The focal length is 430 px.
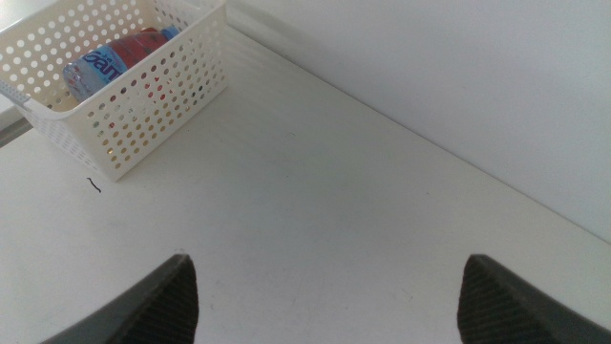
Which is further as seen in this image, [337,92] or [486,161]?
[337,92]

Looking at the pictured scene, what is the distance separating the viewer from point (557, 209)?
55.1 centimetres

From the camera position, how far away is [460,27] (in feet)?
1.586

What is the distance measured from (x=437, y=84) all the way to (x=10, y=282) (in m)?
0.560

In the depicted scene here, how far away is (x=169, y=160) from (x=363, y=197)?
26.6 cm

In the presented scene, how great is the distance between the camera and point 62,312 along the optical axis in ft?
1.537

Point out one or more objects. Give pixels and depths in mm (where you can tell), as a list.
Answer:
- dustbin (143, 110): 532 mm
- water bottle (95, 67)
- red can (145, 42): 601 mm

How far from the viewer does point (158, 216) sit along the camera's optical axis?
0.535m

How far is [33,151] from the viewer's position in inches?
23.31

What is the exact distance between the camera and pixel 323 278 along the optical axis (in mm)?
500

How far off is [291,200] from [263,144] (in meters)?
0.097

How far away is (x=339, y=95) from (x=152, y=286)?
1.965ft

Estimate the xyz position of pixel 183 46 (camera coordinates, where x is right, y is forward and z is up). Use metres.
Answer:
(-0.149, 0.529, 0.152)

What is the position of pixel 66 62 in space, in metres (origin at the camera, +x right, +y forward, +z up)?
(-0.331, 0.601, 0.150)

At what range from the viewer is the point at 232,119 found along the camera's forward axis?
634 millimetres

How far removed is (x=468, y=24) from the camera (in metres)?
0.474

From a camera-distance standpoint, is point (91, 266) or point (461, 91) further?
point (461, 91)

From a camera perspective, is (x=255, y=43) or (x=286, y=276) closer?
(x=286, y=276)
